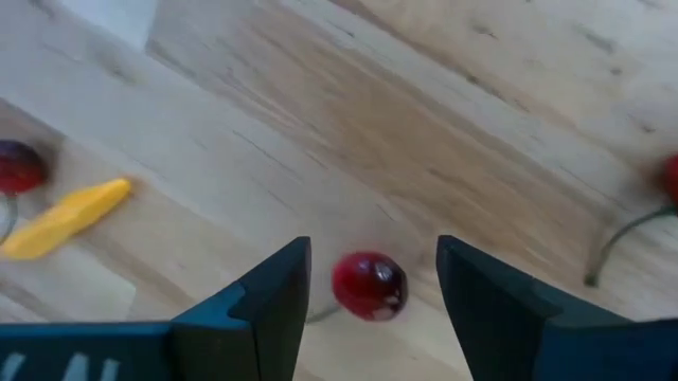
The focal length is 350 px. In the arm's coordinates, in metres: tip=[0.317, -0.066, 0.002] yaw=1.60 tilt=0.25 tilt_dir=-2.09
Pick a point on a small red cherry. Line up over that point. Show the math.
Small red cherry: pixel (369, 285)
Spot straight below the gripper: (380, 245)
Error right in the picture ~ -0.002 m
Error up in the picture ~ -0.010 m
Picture right, in the arm's axes = (cos(yaw), sin(yaw)) = (cos(1.60), sin(1.60)) = (-0.029, 1.000)
Picture up, in the arm's axes = (-sin(yaw), cos(yaw)) = (-1.000, -0.029)
Move = error right * picture right + error up * picture up = -0.002 * (-0.029, 1.000) + (-0.010) * (-1.000, -0.029) = (0.010, -0.002) m
Target = tip + move = (0.317, -0.066) + (0.010, -0.002) = (0.327, -0.068) m
Length of the move = sqrt(0.010**2 + (-0.002)**2) = 0.010 m
Already lined up (within 0.02 m)? 0.010 < 0.02, so yes
